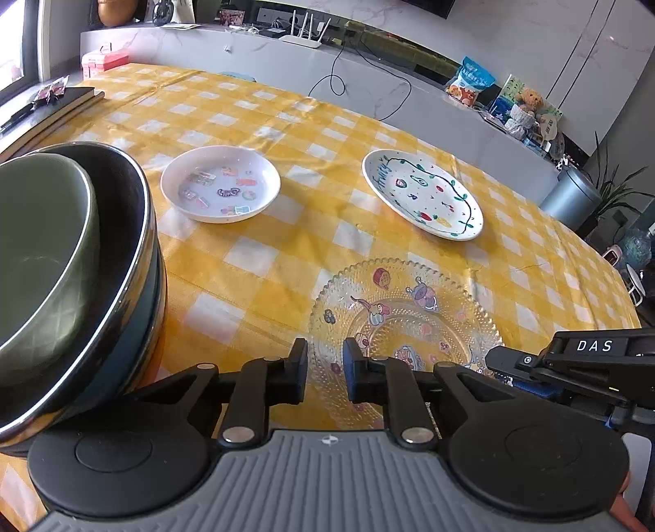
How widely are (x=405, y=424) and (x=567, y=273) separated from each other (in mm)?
443

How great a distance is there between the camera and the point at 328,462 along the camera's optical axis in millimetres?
52

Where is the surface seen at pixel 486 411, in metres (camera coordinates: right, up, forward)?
(0.039, -0.034, 0.063)

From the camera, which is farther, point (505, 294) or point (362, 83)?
point (362, 83)

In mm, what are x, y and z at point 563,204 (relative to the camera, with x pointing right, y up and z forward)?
(1206, 354, 1199)

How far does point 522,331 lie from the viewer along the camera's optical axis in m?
0.247

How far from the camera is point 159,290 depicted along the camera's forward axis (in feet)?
0.319

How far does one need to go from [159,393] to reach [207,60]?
1.777m

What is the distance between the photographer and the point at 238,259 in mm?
205

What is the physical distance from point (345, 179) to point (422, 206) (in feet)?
0.280

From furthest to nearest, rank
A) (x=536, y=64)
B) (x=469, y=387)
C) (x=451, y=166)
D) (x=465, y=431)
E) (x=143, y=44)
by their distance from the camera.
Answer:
(x=143, y=44) → (x=536, y=64) → (x=451, y=166) → (x=469, y=387) → (x=465, y=431)

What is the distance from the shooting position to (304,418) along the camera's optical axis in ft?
0.498

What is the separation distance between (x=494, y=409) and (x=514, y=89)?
182.8 centimetres

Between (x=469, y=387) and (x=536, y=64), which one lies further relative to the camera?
(x=536, y=64)

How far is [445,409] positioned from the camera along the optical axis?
0.260 ft

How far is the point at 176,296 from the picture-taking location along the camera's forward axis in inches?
6.86

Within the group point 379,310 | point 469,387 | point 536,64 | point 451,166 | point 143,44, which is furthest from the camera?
point 143,44

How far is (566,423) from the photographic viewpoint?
51mm

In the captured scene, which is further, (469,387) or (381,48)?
(381,48)

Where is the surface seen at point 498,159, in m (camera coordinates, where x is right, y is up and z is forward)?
(0.891, 0.597, 1.343)

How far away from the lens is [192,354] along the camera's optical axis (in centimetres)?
15.6

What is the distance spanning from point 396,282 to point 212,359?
0.138 m

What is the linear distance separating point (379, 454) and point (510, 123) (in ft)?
5.868
